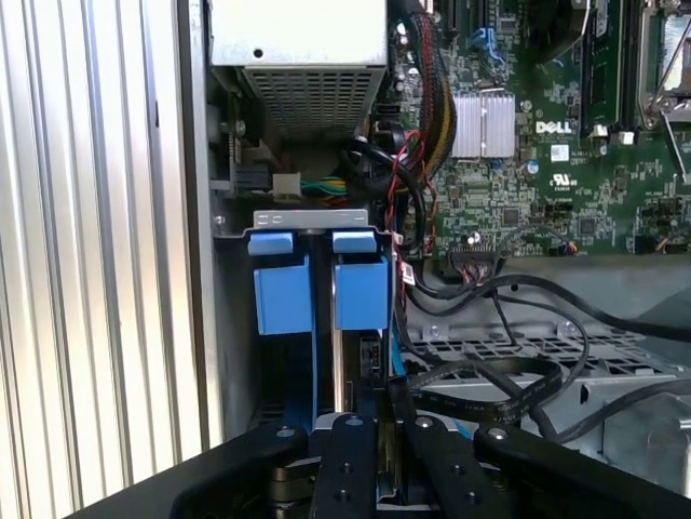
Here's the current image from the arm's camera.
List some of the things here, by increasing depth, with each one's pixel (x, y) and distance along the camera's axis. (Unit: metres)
1. silver heat sink: [317, 67]; 0.152 m
2. black cable: [579, 429]; 0.230 m
3. multicolored wire bundle: [437, 111]; 0.233 m
4. multicolored wire bundle: [335, 186]; 0.238 m
5. black cable: [578, 369]; 0.239 m
6. black cooling fan: [555, 26]; 0.245 m
7. silver heat sink: [486, 128]; 0.297 m
8. black cable: [448, 292]; 0.306 m
9. black cable: [502, 247]; 0.309 m
10. green motherboard: [609, 195]; 0.313 m
11. corrugated metal panel: [98, 394]; 0.320 m

